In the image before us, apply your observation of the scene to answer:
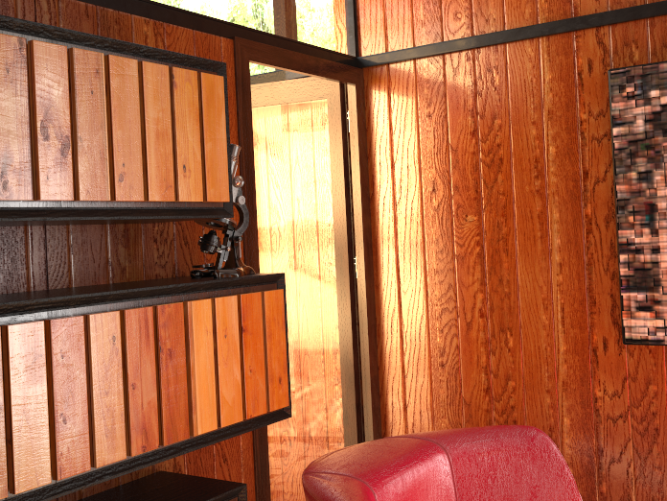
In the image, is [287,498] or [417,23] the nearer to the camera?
[417,23]

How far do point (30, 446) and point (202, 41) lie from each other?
4.39 ft

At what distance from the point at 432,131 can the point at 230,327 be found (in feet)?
4.32

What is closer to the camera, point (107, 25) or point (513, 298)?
point (107, 25)

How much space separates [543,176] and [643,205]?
0.36 m

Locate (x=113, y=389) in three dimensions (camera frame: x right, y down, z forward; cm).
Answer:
(-46, 29, 178)

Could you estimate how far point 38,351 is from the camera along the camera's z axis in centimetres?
163

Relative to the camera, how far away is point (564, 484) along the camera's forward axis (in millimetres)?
1439

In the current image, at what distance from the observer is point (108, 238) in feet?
7.18

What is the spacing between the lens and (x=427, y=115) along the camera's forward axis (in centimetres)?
309

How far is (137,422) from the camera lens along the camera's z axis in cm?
183

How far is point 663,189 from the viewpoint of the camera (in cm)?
257

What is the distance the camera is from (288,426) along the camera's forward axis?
133 inches

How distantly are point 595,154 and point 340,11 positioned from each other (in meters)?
1.10

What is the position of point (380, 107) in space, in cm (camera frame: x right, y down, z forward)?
(18, -54, 319)

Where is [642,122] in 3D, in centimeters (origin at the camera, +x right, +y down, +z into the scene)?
(95, -40, 260)

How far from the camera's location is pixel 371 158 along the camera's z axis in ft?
10.6

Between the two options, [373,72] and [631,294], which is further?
[373,72]

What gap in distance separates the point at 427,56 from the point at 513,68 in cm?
33

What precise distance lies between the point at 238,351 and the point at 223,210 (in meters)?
0.35

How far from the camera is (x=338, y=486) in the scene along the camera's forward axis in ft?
3.85

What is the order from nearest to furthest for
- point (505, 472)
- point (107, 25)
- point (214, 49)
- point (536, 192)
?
point (505, 472) → point (107, 25) → point (214, 49) → point (536, 192)

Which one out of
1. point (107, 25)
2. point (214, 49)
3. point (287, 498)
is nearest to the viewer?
point (107, 25)
